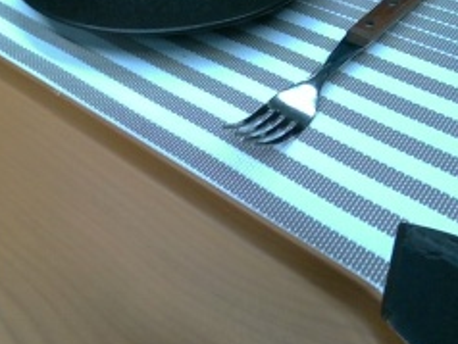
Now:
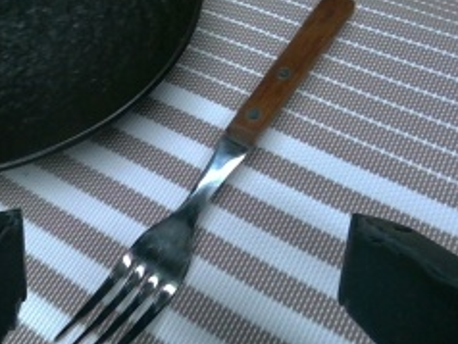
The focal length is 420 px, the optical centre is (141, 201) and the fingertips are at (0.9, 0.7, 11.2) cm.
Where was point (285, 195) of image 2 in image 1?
[391, 83]
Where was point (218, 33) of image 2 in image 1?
out of view
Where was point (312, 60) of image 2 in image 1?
[415, 1]
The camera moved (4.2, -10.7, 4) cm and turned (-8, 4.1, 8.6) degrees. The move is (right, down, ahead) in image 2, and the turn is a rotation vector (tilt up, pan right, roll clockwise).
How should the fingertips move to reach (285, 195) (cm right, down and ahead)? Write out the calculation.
Match in image 1: (391, 83)
Lens distortion: small
With the camera's turn undone = (391, 83) rotated by (8, -4.1, -8.6) degrees = (340, -12)
Shift in y = -12 - 195 = -207 px
Pixels from centre = -12 - 201 = -213 px
Depth = (focal length * move down - pixels from centre * move ahead) / shift = (420 * (-10.7) - (-213) * 4) / (-207) = (-4494 - (-852)) / (-207) = -3642 / (-207) = 17.6 cm
Right of the camera = (x - centre x) * depth / focal length = (285 - 141) * 17.6 / 420 = 6.0 cm
Down from the camera = (y - centre y) * depth / focal length = (195 - 201) * 17.6 / 420 = -0.3 cm
Offset = (right, down, depth) - fingertips = (6.0, -0.3, 17.6) - (0.9, 0.7, 11.2) = (5.1, -1.0, 6.4) cm
Between the fingers? no
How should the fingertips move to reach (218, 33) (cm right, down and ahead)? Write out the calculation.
Match in image 1: out of view, so can't triangulate
Depth ~ 21.4 cm
Right of the camera = (x - centre x) * depth / focal length = (218 - 141) * 21.4 / 420 = 3.9 cm
Down from the camera = (y - centre y) * depth / focal length = (33 - 201) * 21.4 / 420 = -8.6 cm
Offset = (right, down, depth) - fingertips = (3.9, -8.6, 21.4) - (0.9, 0.7, 11.2) = (3.0, -9.3, 10.2) cm
Between the fingers? no
